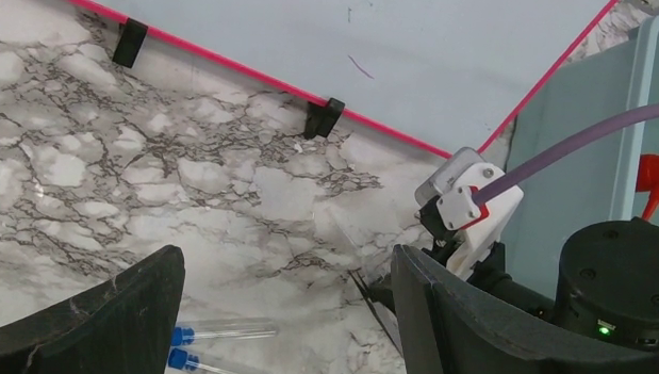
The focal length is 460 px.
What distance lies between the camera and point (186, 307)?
1.055ft

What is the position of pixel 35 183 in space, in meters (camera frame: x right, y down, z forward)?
(-0.183, -0.002, 0.278)

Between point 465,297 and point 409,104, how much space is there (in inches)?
11.75

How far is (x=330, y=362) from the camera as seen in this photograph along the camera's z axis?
38.2 centimetres

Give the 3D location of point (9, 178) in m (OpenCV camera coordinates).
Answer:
(-0.195, -0.005, 0.271)

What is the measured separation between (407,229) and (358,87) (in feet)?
0.490

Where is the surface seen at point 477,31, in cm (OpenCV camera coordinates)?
(11.0, -11.6, 35.1)

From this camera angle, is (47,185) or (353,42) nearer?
(47,185)

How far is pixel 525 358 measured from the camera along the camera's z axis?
0.203ft

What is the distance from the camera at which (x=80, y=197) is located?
29.1 centimetres

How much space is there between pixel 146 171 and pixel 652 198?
1.367ft

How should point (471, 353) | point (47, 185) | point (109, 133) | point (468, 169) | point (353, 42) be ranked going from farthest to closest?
point (353, 42)
point (109, 133)
point (47, 185)
point (468, 169)
point (471, 353)

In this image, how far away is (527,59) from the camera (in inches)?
14.77

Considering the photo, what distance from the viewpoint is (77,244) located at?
0.288 metres

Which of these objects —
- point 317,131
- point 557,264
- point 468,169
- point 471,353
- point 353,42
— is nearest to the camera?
point 471,353

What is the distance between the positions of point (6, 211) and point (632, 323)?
331 mm

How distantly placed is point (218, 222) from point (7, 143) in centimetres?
14.2

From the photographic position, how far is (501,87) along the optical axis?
0.389 metres

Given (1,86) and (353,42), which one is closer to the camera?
(1,86)

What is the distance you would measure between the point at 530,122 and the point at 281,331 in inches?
13.75

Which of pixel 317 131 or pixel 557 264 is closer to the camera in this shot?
pixel 317 131

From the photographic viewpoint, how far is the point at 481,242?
0.839 feet

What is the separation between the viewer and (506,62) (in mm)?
373
